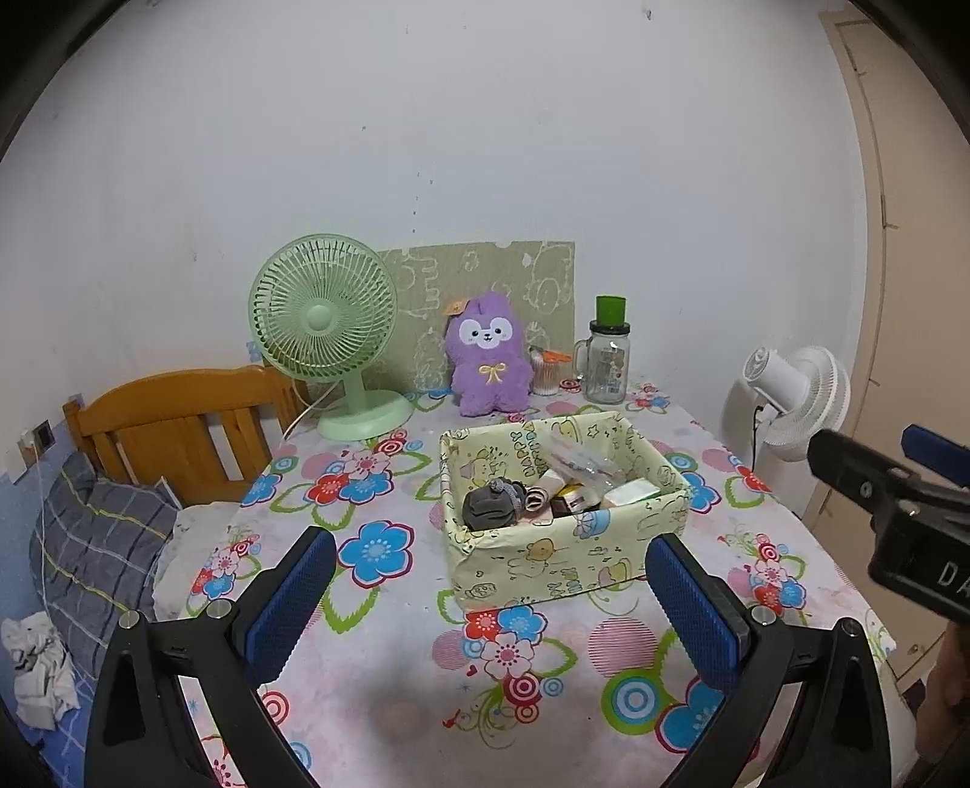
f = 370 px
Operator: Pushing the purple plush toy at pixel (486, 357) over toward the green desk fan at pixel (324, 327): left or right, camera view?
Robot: left
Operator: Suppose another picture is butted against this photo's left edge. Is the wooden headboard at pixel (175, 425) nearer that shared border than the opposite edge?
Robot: yes
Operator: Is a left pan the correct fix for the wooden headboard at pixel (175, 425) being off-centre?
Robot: yes
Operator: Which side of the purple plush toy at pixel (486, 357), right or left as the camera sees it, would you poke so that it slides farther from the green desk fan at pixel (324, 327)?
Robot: left
